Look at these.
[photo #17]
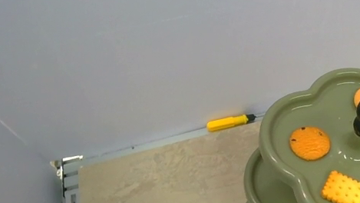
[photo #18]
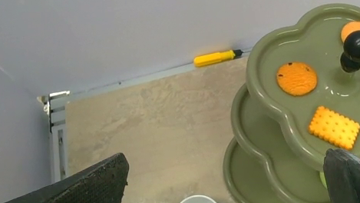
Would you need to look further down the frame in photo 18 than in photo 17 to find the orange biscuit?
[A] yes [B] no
B
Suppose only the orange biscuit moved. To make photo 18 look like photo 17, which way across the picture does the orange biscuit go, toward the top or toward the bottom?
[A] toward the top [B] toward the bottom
B
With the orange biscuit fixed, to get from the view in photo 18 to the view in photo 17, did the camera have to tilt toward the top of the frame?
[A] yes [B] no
A
